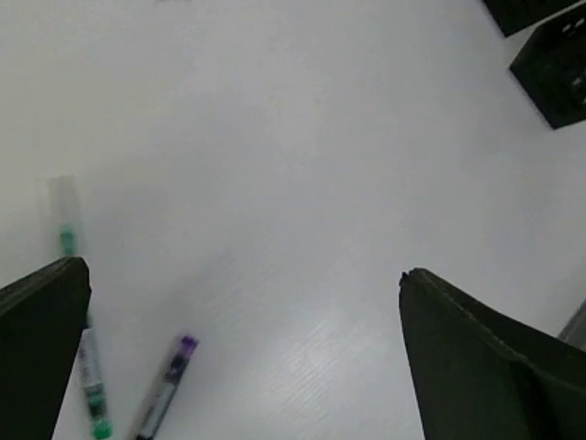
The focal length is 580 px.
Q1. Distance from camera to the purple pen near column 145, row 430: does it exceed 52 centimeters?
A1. nope

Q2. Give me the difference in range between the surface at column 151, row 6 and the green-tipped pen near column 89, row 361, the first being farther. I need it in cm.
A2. 5.6

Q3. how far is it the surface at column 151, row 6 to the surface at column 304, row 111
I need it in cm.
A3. 12.3

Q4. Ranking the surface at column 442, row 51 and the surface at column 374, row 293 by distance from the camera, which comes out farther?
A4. surface at column 442, row 51

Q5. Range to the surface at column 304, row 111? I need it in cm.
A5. 40.2

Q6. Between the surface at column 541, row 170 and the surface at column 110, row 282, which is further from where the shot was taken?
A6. surface at column 541, row 170

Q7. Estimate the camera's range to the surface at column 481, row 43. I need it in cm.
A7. 51.1

